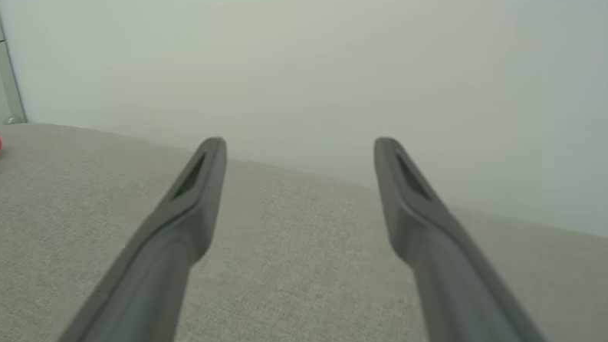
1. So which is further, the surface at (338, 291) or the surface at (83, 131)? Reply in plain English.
Comparing the surface at (338, 291) with the surface at (83, 131), the object at greater depth is the surface at (83, 131).
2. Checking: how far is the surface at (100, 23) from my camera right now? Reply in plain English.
The surface at (100, 23) lies at roughly 72 cm from the camera.
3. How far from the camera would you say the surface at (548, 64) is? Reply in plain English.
The photo places the surface at (548, 64) at a depth of 50 cm.
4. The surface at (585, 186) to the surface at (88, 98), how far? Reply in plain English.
The Euclidean distance from the surface at (585, 186) to the surface at (88, 98) measures 96 cm.
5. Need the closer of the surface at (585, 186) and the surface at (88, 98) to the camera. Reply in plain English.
Between the surface at (585, 186) and the surface at (88, 98), the one that comes first in depth is the surface at (585, 186).
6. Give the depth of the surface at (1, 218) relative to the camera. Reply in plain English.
The photo places the surface at (1, 218) at a depth of 36 cm.
